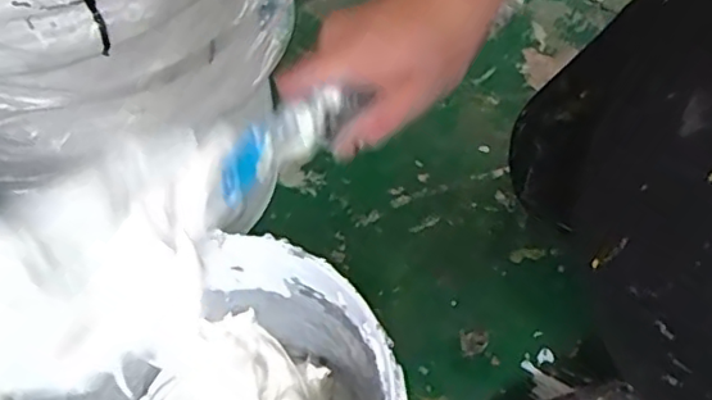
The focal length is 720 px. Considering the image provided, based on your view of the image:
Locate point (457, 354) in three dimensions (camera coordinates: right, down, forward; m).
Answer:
(0.089, 0.135, 0.623)

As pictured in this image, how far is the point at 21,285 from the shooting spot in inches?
9.56

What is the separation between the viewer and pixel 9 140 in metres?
0.47

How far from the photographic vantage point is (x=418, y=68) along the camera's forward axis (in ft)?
1.34

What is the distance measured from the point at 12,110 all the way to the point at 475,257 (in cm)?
41.5

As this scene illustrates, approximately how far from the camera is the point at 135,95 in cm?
47.8

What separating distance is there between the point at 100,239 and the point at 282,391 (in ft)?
1.03

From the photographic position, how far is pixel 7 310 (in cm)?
24.3

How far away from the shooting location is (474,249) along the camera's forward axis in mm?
690

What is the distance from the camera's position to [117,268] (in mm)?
271

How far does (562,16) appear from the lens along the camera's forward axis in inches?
34.06

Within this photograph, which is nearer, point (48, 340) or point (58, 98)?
point (48, 340)

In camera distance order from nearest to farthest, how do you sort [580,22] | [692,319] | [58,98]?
1. [692,319]
2. [58,98]
3. [580,22]

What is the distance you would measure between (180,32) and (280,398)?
0.27 m

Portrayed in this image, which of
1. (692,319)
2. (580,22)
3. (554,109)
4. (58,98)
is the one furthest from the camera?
(580,22)

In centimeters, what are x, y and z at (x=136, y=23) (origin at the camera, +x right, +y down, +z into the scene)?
(-12.9, -10.4, 43.1)

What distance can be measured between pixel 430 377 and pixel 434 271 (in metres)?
0.11

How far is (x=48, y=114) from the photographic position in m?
0.46

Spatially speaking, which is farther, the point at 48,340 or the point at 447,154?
the point at 447,154

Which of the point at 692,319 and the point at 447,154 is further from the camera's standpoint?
the point at 447,154

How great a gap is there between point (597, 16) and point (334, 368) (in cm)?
56.6

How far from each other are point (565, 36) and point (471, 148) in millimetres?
212

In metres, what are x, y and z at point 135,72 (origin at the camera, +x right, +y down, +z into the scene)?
(-0.141, -0.082, 0.467)
